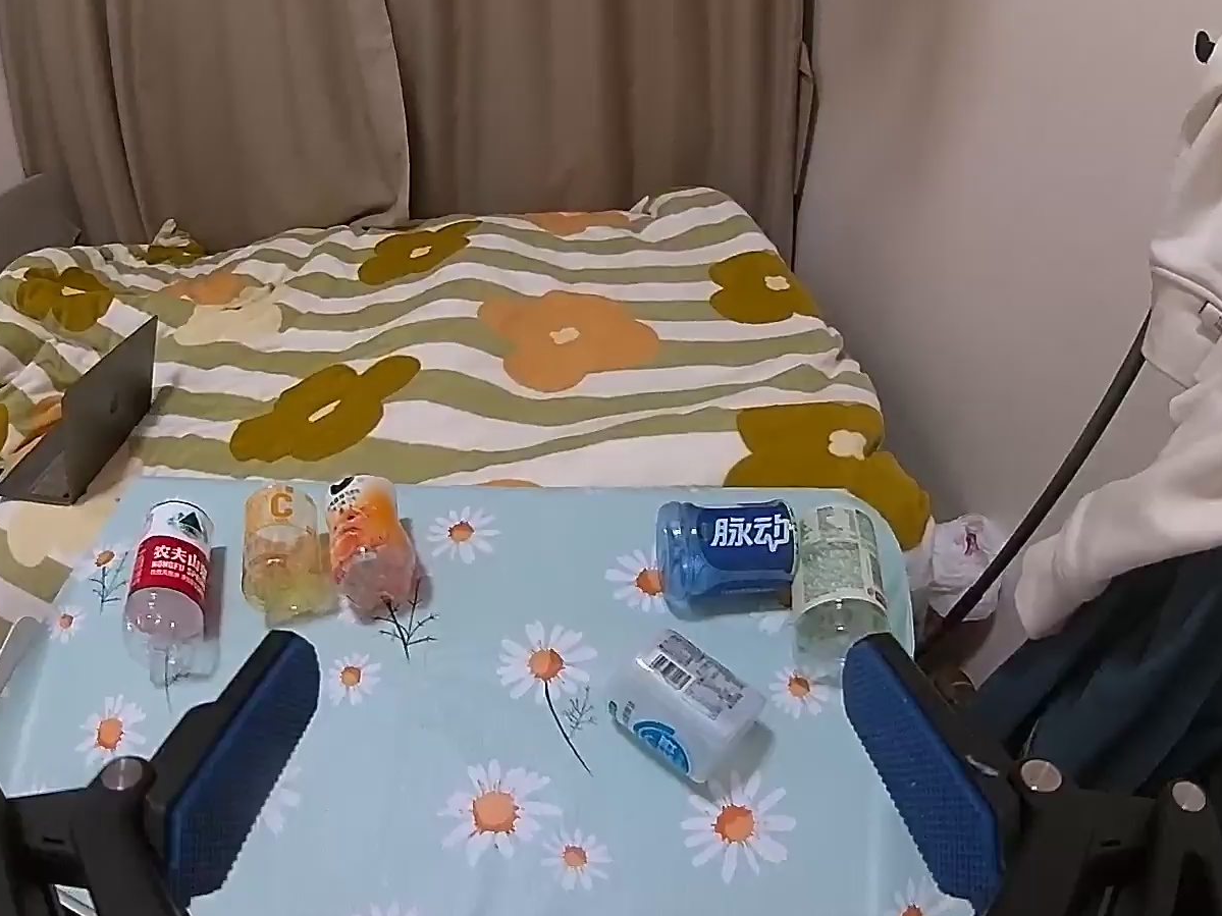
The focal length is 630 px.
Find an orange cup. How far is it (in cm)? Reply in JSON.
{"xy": [370, 547], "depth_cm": 38.8}
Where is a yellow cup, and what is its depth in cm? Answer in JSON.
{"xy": [282, 552], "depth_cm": 38.9}
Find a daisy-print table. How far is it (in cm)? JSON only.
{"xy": [533, 868], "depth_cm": 28.7}
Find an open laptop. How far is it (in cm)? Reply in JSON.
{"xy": [90, 420], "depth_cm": 75.2}
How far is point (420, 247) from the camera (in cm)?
130.5
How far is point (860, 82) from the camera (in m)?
1.001
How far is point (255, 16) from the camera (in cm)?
108.9
